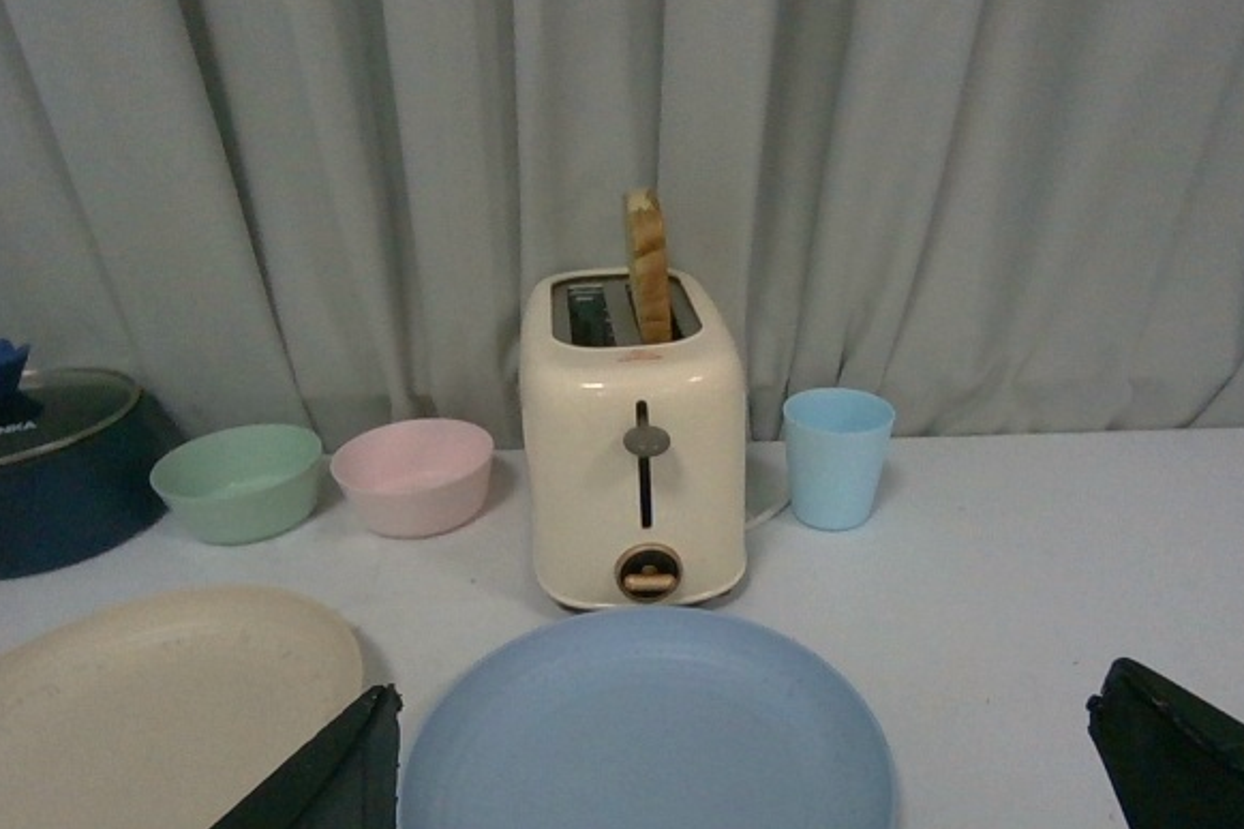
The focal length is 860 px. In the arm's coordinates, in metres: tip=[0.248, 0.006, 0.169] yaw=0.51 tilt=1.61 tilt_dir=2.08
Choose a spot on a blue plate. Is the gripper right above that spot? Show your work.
Blue plate: at (649, 797)
Going straight down, the gripper lands: below the picture
Offset right in the picture: about -0.013 m
Offset up in the picture: about 0.215 m
Picture right, in the arm's axes = (cos(yaw), sin(yaw)) = (cos(0.51), sin(0.51)) = (0.873, 0.488)
Picture up, in the arm's axes = (-sin(yaw), cos(yaw)) = (-0.488, 0.873)
Move = offset right * picture right + offset up * picture up = -0.013 * (0.873, 0.488) + 0.215 * (-0.488, 0.873) = (-0.116, 0.181) m
Target = tip + move = (0.248, 0.006) + (-0.116, 0.181) = (0.132, 0.187) m
Distance to move = sqrt((-0.116)^2 + 0.181^2) = 0.215 m
Lined up (within 0.02 m)? 0.215 >= 0.02, so no
